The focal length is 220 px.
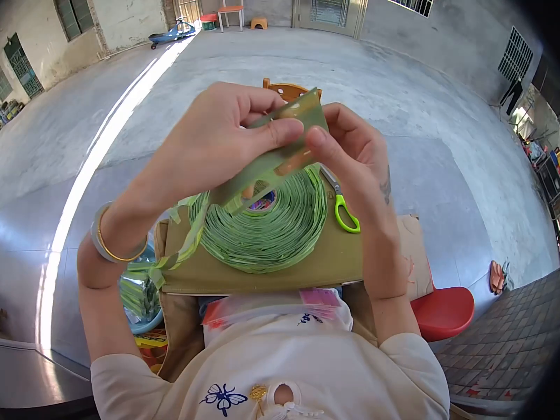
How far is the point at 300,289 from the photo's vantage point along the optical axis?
427mm

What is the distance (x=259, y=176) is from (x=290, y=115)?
0.052 meters

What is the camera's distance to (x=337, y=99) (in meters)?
1.595

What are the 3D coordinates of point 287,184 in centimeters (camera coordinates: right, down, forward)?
(1.7, -5.7, 47.2)

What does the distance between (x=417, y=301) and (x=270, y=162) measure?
697 millimetres

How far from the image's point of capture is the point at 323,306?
37.7cm

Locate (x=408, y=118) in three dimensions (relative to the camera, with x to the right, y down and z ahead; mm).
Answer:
(1247, -856, 1649)

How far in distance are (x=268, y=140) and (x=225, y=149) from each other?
0.107ft

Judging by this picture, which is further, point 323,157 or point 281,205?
point 281,205

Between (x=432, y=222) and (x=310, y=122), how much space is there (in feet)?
4.204

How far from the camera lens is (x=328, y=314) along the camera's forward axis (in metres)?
0.370

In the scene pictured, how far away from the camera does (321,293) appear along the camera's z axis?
0.422 meters

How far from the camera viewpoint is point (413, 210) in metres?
1.131

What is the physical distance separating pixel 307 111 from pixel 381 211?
3.97 inches

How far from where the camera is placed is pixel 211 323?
1.199 ft

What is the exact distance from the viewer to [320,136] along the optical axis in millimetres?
142

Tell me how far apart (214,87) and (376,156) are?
0.129 meters

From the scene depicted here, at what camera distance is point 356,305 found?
483mm

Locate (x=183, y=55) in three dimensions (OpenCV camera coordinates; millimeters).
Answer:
(-1137, -1944, 1965)
